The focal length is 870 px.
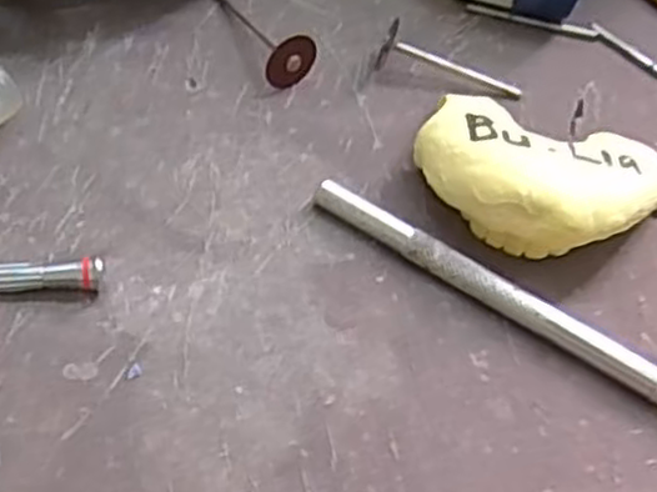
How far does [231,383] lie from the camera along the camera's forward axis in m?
0.21

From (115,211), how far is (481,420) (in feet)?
0.35

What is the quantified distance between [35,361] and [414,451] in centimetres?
9.2

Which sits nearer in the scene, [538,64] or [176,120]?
[176,120]

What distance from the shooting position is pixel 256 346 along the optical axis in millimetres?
216

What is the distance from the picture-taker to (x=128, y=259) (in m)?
0.22

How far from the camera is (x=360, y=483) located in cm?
20.2

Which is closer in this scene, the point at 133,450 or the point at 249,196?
the point at 133,450

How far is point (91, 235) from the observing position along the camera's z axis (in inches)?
8.86

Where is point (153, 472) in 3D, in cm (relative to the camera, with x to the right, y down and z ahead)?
(-4.0, 5.1, 19.4)

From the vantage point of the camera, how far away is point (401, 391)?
217mm

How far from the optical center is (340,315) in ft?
0.74

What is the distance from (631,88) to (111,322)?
184 mm

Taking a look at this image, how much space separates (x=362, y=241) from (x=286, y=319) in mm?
33

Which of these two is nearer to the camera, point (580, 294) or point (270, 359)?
point (270, 359)

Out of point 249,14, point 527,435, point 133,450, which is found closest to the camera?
point 133,450

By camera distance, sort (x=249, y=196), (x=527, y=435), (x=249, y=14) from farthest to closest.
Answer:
(x=249, y=14) → (x=249, y=196) → (x=527, y=435)

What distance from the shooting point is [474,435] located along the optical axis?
214 millimetres

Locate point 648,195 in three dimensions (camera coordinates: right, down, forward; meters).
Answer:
(0.083, -0.013, 0.240)

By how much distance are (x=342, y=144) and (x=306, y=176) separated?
0.02m

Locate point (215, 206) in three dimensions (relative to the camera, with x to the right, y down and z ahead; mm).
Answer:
(-31, -11, 237)

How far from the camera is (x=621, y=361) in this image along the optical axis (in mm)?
225

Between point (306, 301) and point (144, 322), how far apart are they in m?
0.04
